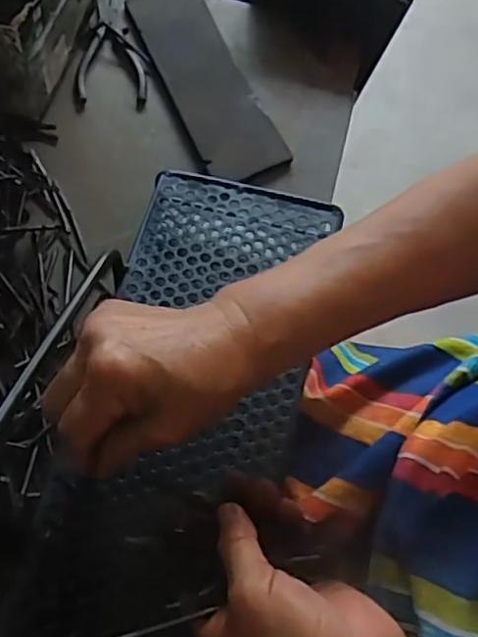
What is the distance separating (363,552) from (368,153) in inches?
43.95

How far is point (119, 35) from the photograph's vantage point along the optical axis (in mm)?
639

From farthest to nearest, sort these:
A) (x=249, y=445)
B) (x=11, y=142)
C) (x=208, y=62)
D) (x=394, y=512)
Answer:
(x=208, y=62)
(x=11, y=142)
(x=249, y=445)
(x=394, y=512)

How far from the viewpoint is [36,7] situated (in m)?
0.506

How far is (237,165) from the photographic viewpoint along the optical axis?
0.604 m

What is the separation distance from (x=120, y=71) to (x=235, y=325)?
428 millimetres

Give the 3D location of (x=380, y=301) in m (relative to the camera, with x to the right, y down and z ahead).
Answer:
(0.069, -0.008, 0.341)

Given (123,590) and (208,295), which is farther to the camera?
(208,295)

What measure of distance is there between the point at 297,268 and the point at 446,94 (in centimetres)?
136.0

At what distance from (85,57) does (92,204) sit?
17.3 centimetres

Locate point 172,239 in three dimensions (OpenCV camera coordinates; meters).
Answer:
(-0.053, -0.059, 0.467)

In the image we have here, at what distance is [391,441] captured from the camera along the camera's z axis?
0.477m

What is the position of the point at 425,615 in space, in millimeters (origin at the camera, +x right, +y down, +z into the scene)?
(92, 155, 340)

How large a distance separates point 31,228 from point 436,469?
1.204 feet

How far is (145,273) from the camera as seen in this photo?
45.1cm

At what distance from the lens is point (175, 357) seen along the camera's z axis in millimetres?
297

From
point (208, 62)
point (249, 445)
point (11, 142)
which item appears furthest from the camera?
point (208, 62)

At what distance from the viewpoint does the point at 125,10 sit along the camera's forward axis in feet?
2.177

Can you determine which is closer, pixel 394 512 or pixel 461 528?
pixel 461 528

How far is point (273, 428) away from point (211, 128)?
293mm

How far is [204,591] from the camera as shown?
321mm

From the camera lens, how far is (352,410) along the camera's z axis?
1.706ft

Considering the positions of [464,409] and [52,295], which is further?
[52,295]
